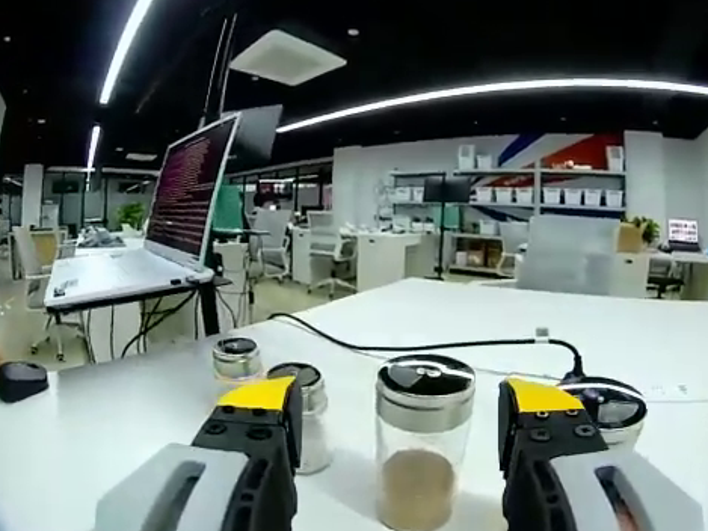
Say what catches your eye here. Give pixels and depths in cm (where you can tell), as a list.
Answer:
- seasoning bottle (423, 460): 14.3 cm
- white counter (707, 450)

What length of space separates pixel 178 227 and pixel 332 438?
0.416 metres

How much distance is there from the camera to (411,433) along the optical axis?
5.62 inches

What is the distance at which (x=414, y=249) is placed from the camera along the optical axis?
3.891 meters

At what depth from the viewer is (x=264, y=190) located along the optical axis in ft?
16.522

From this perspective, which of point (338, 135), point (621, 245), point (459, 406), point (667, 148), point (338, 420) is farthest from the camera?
point (338, 135)

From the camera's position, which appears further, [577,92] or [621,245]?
[577,92]

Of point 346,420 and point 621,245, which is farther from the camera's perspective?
point 621,245

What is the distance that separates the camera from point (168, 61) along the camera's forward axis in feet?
1.421

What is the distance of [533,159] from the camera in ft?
14.119

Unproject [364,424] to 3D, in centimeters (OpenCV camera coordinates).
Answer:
(0.6, 16.2, 29.4)

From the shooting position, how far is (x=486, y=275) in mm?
4895

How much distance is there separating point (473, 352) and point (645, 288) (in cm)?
248.7

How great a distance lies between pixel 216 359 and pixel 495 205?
203.70 inches

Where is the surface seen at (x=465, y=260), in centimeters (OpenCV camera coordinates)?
(186.2, -7.5, 509.5)

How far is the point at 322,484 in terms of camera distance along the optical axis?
20.9 cm

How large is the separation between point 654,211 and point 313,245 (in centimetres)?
494.4

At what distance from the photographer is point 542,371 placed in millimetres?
363
